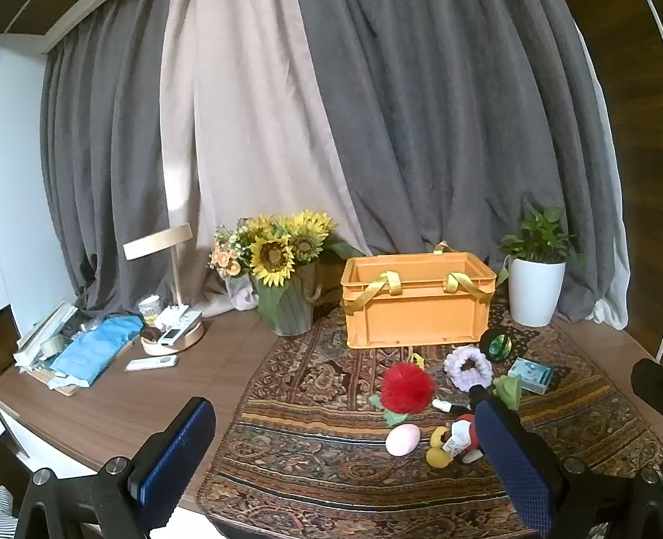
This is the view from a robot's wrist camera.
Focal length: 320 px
Which is at a greater distance from the camera, the spot at pixel 220,526 or the spot at pixel 553,400?
the spot at pixel 553,400
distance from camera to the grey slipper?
There isn't a grey slipper in this view.
Find the pink egg. Give the pixel, then the depth in centimeters.
402,439, 34.3 centimeters
At which pixel can you see a red pom-pom flower, and how far away, in centimeters?
407,388, 39.9 centimeters
Is it the orange crate or the spot at pixel 189,496 that's farther from the camera?
the orange crate
How far off is the spot at pixel 307,52 from whoever took this picture?
69.9 centimeters
